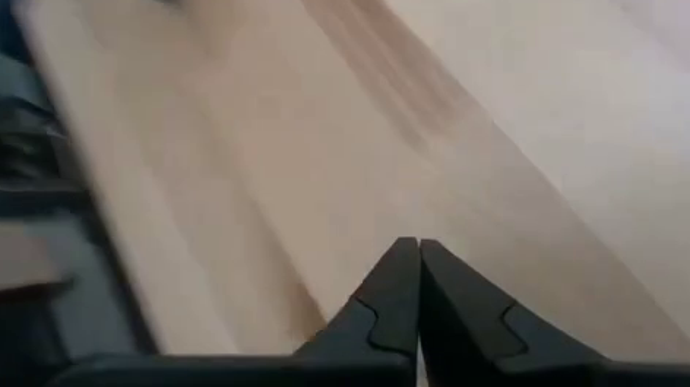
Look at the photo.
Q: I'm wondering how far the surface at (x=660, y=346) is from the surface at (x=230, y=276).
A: Close to 161 mm.
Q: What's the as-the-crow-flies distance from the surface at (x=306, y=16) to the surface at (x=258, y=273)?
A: Best guess: 108 mm.
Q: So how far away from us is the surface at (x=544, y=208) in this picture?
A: Around 138 mm.
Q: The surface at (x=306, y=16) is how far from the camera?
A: Maybe 192 mm.
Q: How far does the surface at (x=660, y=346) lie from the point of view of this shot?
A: Maybe 120 mm.
